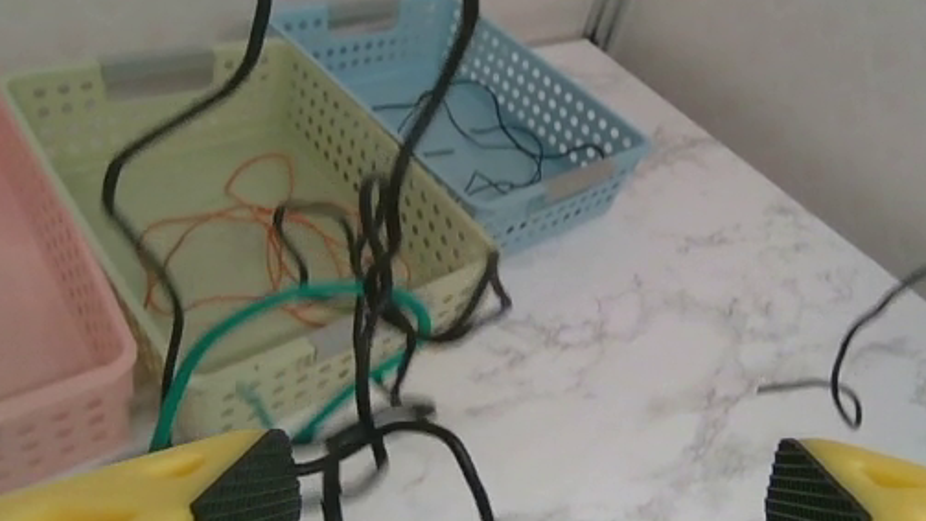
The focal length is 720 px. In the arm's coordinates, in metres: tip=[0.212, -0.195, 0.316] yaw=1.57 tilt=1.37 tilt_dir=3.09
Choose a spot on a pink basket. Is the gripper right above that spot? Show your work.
Pink basket: at (37, 343)
Going straight down, the gripper lands: below the image
Offset right in the image ≈ -0.226 m
Offset up in the image ≈ 0.225 m
Image right, in the arm's axes = (cos(yaw), sin(yaw)) = (cos(1.57), sin(1.57)) = (0.001, 1.000)
Image up, in the arm's axes = (-sin(yaw), cos(yaw)) = (-1.000, 0.001)
Move = offset right × image right + offset up × image up = -0.226 × (0.001, 1.000) + 0.225 × (-1.000, 0.001) = (-0.225, -0.226) m
Goal = tip + move = (0.212, -0.195) + (-0.225, -0.226) = (-0.013, -0.421) m
Length of the move = √((-0.225)² + (-0.226)²) = 0.319 m
Lined up (within 0.02 m)? 0.319 ≥ 0.02, so no
